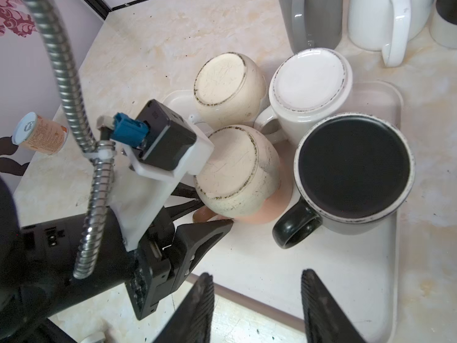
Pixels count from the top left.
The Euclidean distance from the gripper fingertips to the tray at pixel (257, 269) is 16.1 centimetres.
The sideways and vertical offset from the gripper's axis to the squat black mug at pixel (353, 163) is 7.2 centimetres right and 2.1 centimetres up.
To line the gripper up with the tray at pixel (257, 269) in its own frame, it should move 0.4 centimetres right and 12.4 centimetres down.
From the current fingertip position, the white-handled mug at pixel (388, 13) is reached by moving 15.0 centimetres right, 12.4 centimetres up and 21.0 centimetres forward.
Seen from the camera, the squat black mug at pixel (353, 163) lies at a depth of 14.8 centimetres.
